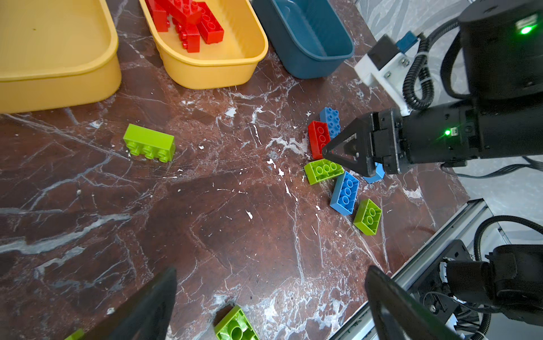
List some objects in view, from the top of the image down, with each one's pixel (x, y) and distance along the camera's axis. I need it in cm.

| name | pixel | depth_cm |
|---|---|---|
| red toy brick | [159, 16] | 28.9 |
| red toy brick | [211, 31] | 32.6 |
| red toy brick | [189, 35] | 29.3 |
| blue plastic bin | [309, 38] | 46.7 |
| blue toy brick | [409, 39] | 20.7 |
| yellow plastic bin | [233, 61] | 26.5 |
| green toy brick | [139, 140] | 21.8 |
| blue toy brick | [343, 199] | 32.2 |
| green toy brick | [367, 218] | 32.0 |

